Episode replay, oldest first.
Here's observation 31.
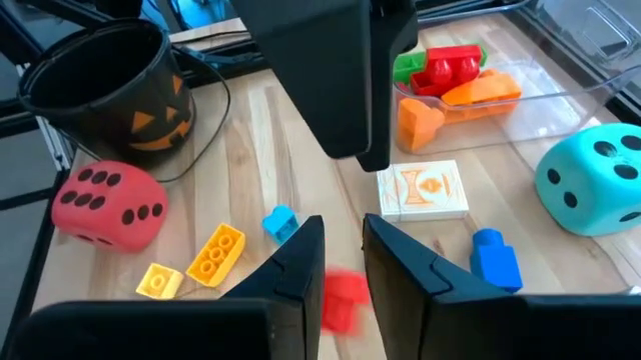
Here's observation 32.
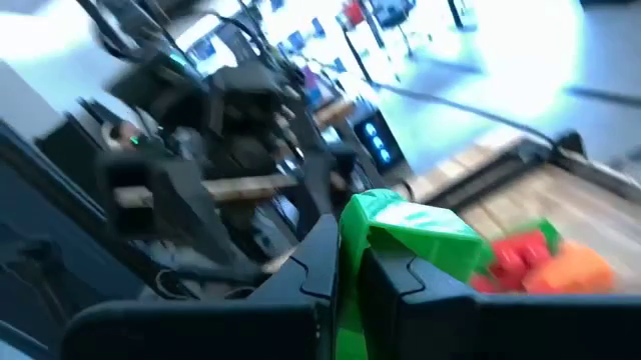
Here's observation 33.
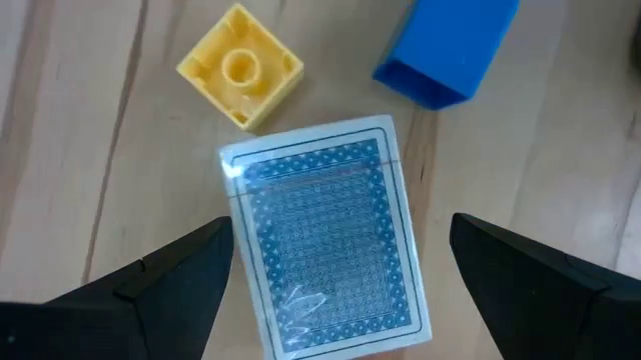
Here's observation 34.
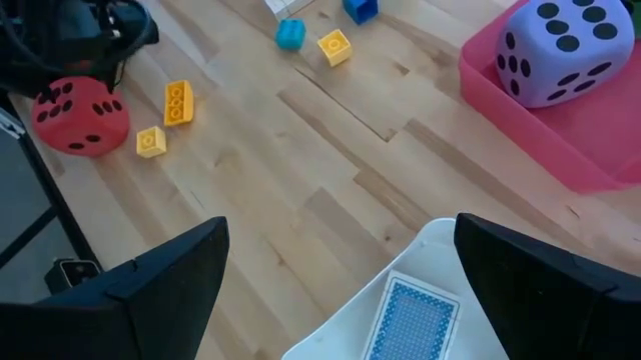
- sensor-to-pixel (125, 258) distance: 41.3 centimeters
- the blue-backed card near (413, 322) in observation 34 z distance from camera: 27.6 centimeters
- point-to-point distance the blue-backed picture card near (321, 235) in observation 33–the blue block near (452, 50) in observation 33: 7.8 centimeters
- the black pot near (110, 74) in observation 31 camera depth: 46.1 centimeters
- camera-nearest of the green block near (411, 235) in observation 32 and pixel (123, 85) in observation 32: the green block near (411, 235) in observation 32
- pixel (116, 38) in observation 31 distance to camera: 44.0 centimeters
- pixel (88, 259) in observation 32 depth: 275.5 centimeters
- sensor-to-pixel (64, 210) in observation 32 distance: 50.3 centimeters
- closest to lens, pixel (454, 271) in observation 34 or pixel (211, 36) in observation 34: pixel (454, 271) in observation 34
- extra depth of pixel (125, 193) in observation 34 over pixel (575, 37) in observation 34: 17.3 centimeters
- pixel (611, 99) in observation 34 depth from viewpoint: 32.4 centimeters
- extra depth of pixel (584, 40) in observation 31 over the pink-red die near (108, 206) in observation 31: 9.7 centimeters
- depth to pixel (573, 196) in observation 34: 31.0 centimeters
